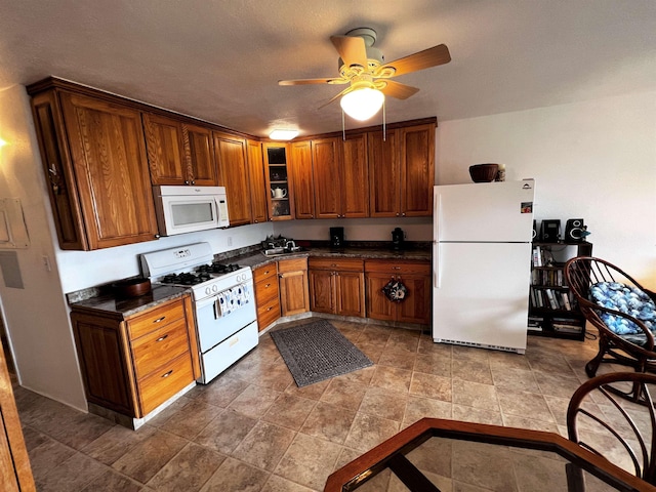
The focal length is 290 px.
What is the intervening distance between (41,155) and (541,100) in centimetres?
422

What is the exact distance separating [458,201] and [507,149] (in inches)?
42.9

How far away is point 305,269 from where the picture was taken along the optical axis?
3854 mm

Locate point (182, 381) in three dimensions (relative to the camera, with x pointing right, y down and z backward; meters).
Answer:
(-1.21, 1.14, -2.46)

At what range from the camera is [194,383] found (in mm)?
2611

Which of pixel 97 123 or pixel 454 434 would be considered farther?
pixel 97 123

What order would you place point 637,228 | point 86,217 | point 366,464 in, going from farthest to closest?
point 637,228 > point 86,217 > point 366,464

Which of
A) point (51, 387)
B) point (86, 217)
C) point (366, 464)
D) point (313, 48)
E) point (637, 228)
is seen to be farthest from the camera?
point (637, 228)

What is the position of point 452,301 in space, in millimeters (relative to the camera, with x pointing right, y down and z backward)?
(1283, 576, -3039)

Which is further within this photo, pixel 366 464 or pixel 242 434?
pixel 242 434

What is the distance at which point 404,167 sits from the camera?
137 inches

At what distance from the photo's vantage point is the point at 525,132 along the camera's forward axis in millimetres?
3203

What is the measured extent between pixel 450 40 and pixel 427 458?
79.7 inches

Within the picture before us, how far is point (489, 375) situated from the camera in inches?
102

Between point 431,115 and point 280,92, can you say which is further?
point 431,115

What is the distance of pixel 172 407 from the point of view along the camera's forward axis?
2.37 metres

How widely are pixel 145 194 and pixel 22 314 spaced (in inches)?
57.4

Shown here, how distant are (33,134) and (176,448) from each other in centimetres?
235

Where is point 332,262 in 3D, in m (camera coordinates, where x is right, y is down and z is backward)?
(0.06, 0.21, -3.74)

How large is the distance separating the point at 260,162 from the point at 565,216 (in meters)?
3.60

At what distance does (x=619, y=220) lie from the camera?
9.95 ft

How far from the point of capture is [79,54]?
1.62 metres

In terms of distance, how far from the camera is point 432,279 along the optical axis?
326cm
